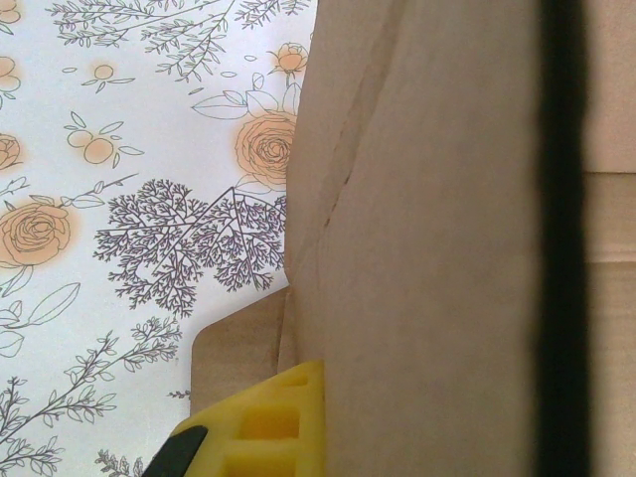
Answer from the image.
The z-distance from the camera to the point at (101, 354) is 0.141 m.
Seen from the camera, the point at (161, 337) lies at a depth of 0.147 m.
In camera coordinates, the cardboard at (427, 247) has a depth of 0.047 m.
A string stretched from the point at (310, 256) to the cardboard at (427, 247) would measure 0.073 m.
From where the picture was taken, the point at (340, 275) is about 0.083 m away.
From where the picture was taken, the point at (33, 31) is about 0.181 m away.
The point at (206, 98) sits 0.185 m from the camera.
Comparing the point at (310, 256) with the point at (296, 95), the object at greater depth is the point at (296, 95).
